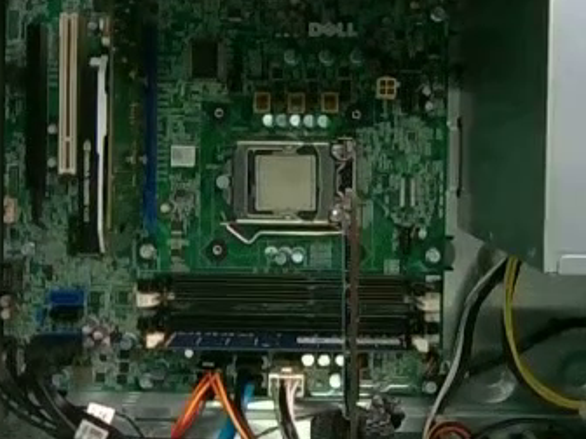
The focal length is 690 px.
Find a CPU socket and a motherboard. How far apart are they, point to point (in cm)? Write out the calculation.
CPU socket: pixel (285, 182), depth ≈ 37.3 cm
Motherboard: pixel (196, 129), depth ≈ 37.8 cm
Offset across the image ≈ 5.7 cm
Depth offset = 37.8 − 37.3 = 0.5 cm
Straight-line distance = √(offset across the image² + depth offset²) = √(5.7² + 0.5²) = 5.7 cm
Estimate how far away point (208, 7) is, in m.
0.377
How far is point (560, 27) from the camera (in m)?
0.235
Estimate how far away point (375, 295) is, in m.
0.374
